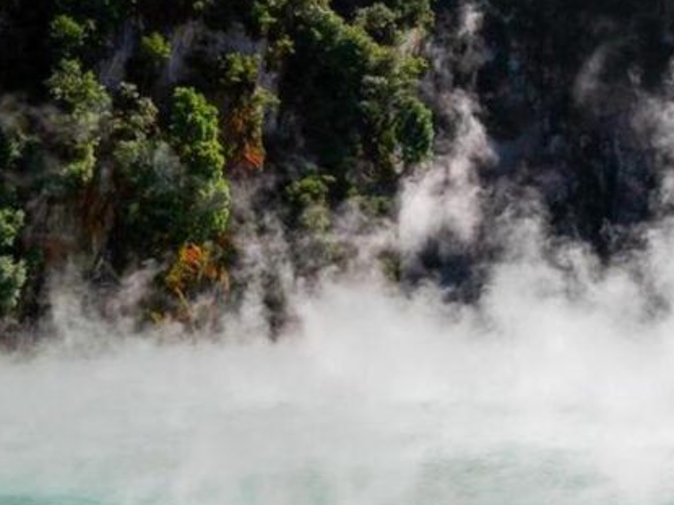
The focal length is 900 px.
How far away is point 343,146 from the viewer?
106 feet

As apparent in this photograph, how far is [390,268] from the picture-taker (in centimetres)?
3337

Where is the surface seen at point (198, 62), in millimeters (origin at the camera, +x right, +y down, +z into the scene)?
(-4199, -6004, 29037)

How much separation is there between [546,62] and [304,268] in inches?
621

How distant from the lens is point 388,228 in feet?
109

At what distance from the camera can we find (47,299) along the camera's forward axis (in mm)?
25854

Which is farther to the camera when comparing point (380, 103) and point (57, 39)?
point (380, 103)

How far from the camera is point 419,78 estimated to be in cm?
3646

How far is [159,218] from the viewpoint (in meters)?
26.7

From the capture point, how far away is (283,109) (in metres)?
31.7

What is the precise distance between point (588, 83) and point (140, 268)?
21.0 meters

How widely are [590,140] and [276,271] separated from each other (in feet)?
50.7

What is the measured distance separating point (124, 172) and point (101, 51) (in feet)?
12.9

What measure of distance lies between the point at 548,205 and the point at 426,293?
23.0ft

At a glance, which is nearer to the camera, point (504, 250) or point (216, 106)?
point (216, 106)

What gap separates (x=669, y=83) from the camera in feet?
119

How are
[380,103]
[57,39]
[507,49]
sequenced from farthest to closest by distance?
1. [507,49]
2. [380,103]
3. [57,39]

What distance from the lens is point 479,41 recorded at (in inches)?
1515

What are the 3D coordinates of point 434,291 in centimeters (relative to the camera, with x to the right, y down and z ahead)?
(373, 142, 3407)

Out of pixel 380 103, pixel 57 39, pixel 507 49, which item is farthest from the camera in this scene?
pixel 507 49

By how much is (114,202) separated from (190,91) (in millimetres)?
3740

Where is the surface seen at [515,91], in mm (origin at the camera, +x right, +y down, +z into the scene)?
(7805, -7038, 38451)
